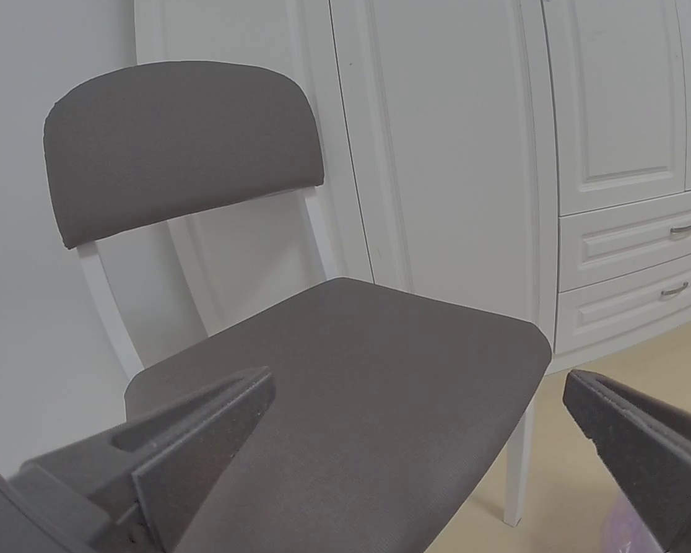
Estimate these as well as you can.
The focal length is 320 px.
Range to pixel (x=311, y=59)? 48.0 centimeters
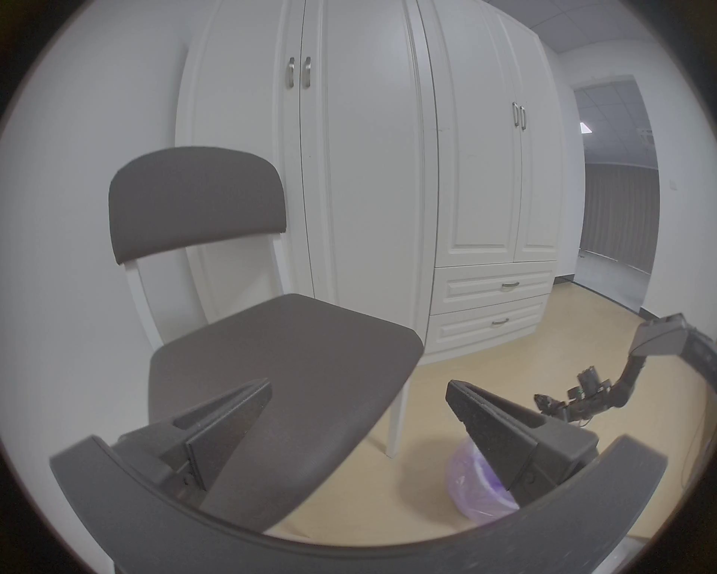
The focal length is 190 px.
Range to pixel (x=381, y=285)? 61.8 centimeters
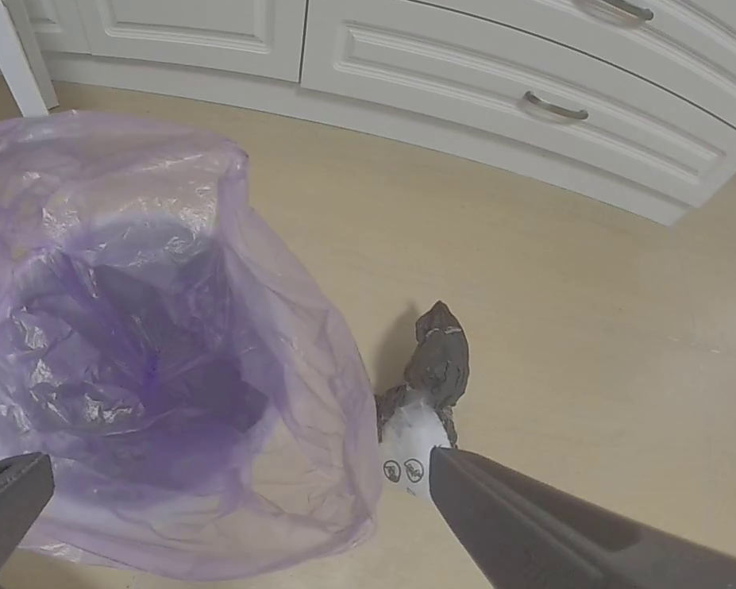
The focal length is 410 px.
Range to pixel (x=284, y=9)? 50.6 centimeters
